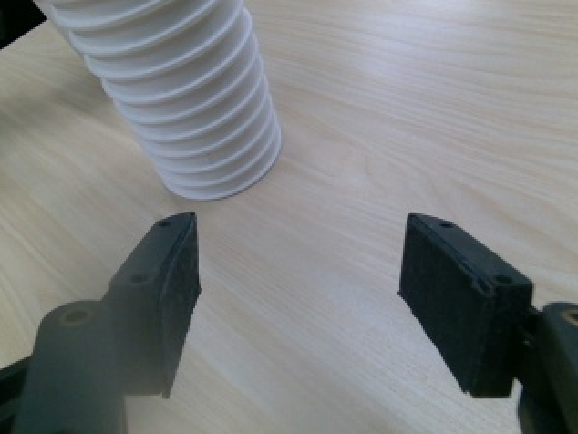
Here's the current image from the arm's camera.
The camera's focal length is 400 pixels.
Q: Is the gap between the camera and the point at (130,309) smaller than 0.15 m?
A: yes
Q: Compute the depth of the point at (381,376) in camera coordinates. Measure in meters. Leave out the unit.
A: 0.168
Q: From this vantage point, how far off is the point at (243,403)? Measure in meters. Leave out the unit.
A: 0.171
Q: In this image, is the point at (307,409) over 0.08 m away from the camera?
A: yes
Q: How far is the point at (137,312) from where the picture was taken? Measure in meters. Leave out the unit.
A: 0.070
